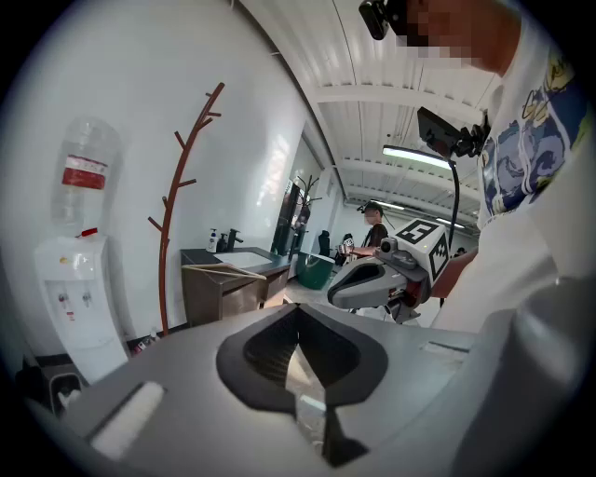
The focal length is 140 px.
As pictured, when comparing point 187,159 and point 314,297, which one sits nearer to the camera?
point 187,159

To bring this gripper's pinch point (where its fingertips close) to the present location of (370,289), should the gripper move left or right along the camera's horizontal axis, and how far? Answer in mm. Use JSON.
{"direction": "right", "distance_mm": 80}

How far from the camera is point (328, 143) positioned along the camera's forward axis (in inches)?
89.99

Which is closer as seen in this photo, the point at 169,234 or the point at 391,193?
the point at 169,234

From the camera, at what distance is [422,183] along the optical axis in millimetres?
2543

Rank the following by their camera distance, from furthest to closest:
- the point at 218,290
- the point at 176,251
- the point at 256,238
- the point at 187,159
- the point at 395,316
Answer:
the point at 256,238 > the point at 176,251 > the point at 187,159 > the point at 218,290 > the point at 395,316

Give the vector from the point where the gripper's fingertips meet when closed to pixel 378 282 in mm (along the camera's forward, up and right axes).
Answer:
(49, -6, 95)

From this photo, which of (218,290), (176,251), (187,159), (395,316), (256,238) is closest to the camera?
(395,316)

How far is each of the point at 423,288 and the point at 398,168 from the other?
354.4cm

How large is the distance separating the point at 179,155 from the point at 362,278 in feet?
3.453

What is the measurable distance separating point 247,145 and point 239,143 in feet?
0.266

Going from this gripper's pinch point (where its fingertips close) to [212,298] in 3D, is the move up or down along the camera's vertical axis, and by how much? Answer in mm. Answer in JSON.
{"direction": "down", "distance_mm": 269}

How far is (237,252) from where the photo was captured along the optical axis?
43.97 inches

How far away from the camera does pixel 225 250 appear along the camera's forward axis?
1.058m

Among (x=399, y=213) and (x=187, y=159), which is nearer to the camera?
(x=187, y=159)

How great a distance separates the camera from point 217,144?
31.85 inches

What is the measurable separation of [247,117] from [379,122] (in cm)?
187.0

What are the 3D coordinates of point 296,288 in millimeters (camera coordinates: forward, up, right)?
(2358, -906, -8)

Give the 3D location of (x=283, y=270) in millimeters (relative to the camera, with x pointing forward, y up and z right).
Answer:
(1173, -293, -115)

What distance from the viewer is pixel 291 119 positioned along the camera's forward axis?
1.391 meters

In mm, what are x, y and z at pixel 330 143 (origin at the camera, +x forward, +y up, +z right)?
(2297, 1715, 612)

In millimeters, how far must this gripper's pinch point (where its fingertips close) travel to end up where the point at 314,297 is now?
2332

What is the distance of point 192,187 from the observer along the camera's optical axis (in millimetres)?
760

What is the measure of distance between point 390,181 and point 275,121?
3380 millimetres

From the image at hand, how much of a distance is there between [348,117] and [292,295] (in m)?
2.863

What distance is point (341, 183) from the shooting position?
4.005 m

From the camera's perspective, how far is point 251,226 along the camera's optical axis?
137.7cm
